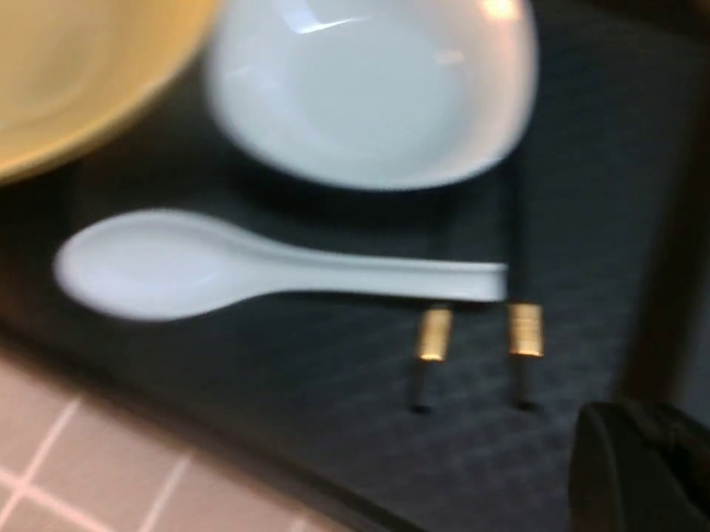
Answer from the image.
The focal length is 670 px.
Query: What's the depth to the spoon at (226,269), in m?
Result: 0.271m
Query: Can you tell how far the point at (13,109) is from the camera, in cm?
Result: 30.3cm
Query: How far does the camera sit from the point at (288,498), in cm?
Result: 23.9cm
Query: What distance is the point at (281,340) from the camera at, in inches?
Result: 10.3in
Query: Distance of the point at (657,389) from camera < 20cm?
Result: no
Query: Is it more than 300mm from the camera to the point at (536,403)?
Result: no
